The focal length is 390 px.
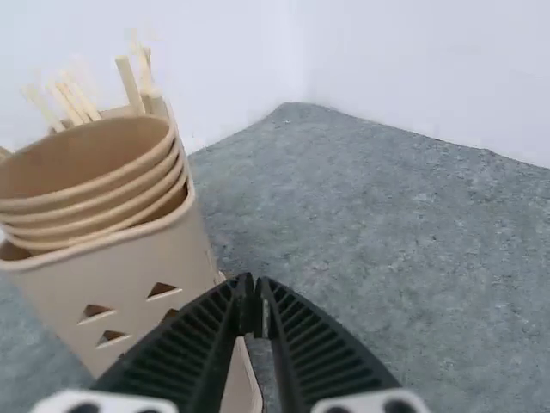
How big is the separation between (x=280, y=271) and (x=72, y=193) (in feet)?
0.63

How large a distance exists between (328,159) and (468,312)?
0.642 feet

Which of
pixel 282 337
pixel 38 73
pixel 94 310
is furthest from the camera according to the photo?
pixel 38 73

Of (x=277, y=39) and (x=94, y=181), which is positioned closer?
(x=94, y=181)

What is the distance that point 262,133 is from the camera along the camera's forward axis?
46.0cm

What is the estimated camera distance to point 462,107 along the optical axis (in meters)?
0.41

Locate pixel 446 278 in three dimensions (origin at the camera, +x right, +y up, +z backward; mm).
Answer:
(118, -51, -262)

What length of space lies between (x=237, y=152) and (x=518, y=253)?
0.934 ft

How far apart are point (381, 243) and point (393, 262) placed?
20 millimetres

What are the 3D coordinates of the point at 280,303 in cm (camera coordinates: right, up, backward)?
(0.3, -2.8, -11.0)

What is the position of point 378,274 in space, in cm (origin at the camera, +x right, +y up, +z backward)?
(7.6, -5.1, -27.5)

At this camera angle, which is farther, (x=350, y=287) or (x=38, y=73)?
(x=38, y=73)

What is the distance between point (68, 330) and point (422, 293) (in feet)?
0.69

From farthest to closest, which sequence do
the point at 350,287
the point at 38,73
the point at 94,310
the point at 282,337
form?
the point at 38,73
the point at 350,287
the point at 94,310
the point at 282,337

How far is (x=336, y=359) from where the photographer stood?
89 millimetres

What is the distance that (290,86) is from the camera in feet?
1.99

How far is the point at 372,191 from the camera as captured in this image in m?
0.34

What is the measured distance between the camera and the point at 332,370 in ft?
0.28

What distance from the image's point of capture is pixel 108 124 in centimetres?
17.1

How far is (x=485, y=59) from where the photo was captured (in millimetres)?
377

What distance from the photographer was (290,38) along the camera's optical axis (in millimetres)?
569

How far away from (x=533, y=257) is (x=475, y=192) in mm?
72

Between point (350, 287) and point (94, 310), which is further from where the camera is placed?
point (350, 287)
